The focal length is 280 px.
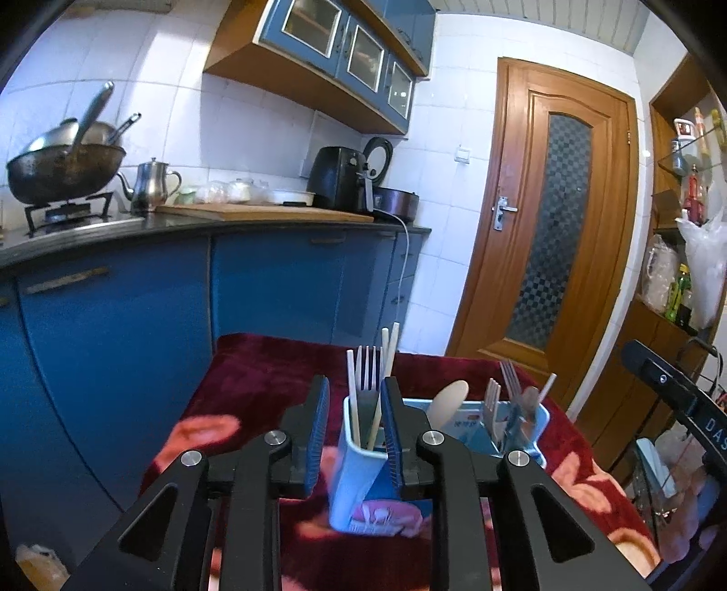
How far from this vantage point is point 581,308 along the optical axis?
1122mm

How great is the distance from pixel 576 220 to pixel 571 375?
838 mm

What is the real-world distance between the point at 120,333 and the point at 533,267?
5.206 feet

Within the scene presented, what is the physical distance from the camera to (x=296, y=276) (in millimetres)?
710

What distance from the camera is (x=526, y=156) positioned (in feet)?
3.512

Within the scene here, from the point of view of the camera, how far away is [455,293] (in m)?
1.487

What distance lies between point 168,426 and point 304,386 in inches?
14.88

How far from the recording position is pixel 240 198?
0.778 meters

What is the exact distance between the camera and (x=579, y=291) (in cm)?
111.5

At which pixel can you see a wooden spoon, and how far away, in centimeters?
(450, 403), 18.5 centimeters

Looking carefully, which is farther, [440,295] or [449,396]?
[440,295]

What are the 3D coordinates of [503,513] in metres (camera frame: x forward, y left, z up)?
(0.052, -0.038, -0.053)

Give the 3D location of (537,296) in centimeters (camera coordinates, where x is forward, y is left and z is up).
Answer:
(124.5, -93.7, 7.8)

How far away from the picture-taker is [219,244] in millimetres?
481

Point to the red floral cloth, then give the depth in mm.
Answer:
(273, 378), 378 mm

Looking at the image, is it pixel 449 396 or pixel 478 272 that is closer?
pixel 449 396

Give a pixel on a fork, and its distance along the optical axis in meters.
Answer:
(368, 368), 0.201 meters

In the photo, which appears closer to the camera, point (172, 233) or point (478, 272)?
point (172, 233)

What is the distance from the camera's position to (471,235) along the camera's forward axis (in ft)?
4.472

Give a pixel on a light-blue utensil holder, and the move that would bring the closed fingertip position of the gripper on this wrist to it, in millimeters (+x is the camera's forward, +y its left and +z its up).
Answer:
(355, 482), offset (31, 1, -79)

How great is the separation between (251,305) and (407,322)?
1196 mm
